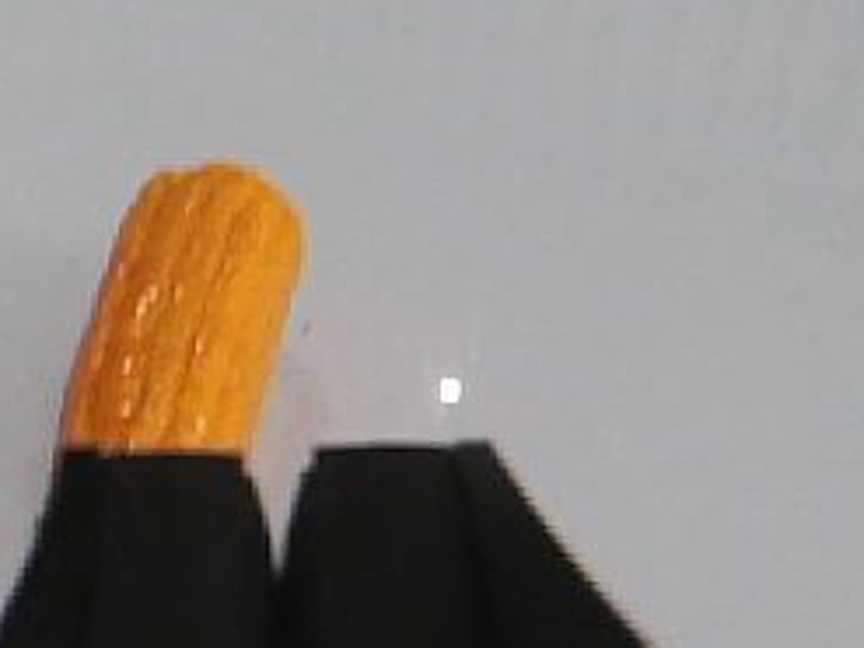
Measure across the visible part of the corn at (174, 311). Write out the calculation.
Physical size ≈ 4.3 cm
Edges: (104, 290), (281, 345)
Apparent size = √((281 − 104)² + (345 − 290)²) = 185 px
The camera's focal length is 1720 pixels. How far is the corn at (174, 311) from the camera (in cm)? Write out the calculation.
Depth = focal length × physical size / apparent size = 1720 × 4.3 / 185 = 40.0 cm
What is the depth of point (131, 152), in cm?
52.7
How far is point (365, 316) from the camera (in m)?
0.459
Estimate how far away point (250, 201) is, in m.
0.423
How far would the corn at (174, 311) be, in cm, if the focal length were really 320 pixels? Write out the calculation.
Depth = focal length × physical size / apparent size = 320 × 4.3 / 185 = 7.4 cm
